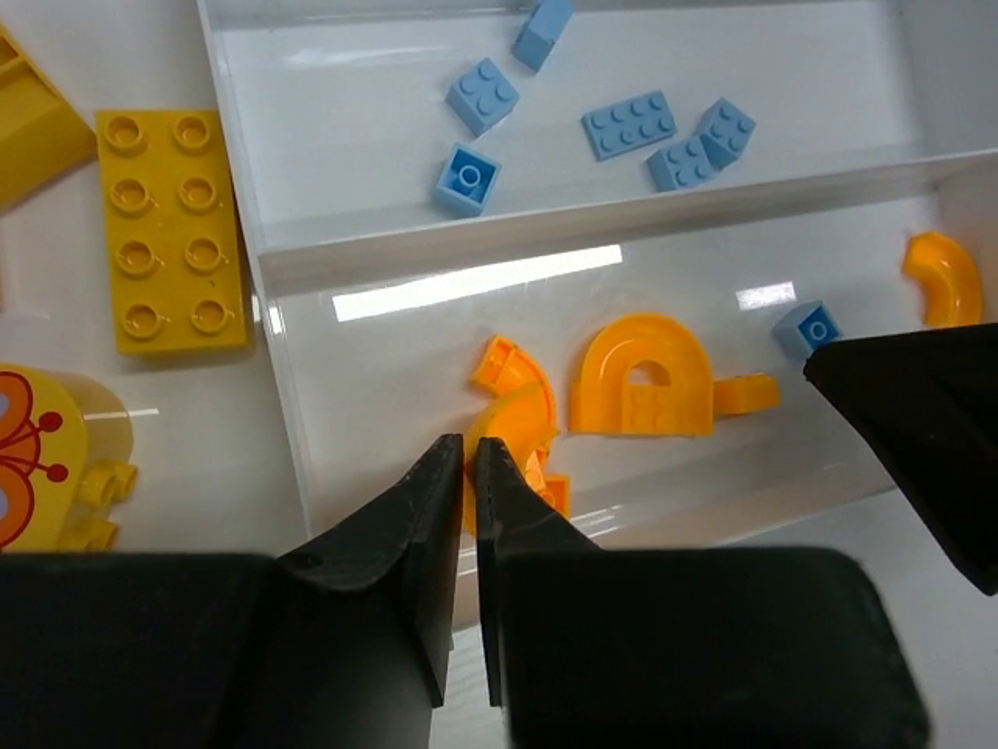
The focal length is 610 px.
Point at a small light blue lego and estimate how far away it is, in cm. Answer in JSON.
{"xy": [626, 125], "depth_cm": 20.7}
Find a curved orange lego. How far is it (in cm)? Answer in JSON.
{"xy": [608, 404], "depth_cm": 19.6}
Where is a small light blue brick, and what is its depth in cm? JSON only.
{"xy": [808, 328], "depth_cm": 21.4}
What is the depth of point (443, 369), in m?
0.191
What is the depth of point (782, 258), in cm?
22.4
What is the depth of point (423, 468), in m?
0.119
